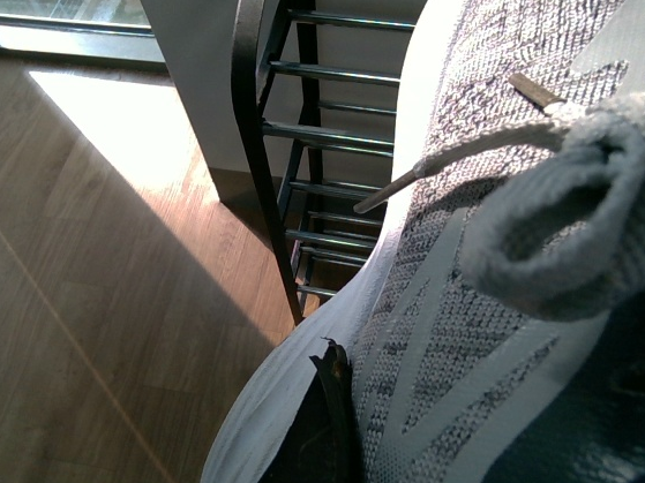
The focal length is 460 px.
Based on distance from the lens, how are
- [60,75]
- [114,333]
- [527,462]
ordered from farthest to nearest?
[60,75] > [114,333] > [527,462]

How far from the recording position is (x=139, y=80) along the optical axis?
3.199ft

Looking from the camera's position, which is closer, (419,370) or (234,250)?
(419,370)

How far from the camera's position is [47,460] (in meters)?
0.648

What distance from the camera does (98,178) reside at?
87.3cm

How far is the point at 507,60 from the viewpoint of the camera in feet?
0.308

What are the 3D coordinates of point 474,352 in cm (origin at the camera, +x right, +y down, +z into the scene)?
(2.3, 1.7, 6.9)

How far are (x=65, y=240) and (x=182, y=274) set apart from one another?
237 mm

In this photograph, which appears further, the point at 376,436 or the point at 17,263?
the point at 17,263

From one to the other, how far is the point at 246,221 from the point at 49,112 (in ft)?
1.668

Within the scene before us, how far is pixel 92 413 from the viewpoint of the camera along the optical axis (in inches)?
26.74

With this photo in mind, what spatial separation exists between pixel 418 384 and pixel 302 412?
0.062 ft

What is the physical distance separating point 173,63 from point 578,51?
1.719 ft

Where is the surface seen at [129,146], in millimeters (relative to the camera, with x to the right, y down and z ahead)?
(-380, -187, 903)

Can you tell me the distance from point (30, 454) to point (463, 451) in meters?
0.796

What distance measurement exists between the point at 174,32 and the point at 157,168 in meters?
0.428

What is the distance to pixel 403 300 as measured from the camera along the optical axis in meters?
0.085

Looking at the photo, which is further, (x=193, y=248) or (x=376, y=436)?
(x=193, y=248)

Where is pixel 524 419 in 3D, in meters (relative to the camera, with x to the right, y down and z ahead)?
(0.027, 0.024, 0.062)

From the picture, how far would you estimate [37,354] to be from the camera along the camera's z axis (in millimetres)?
723

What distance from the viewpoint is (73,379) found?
70.4 cm

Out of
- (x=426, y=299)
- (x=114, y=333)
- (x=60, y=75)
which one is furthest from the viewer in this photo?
(x=60, y=75)

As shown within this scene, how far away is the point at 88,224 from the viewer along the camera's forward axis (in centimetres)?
82.9
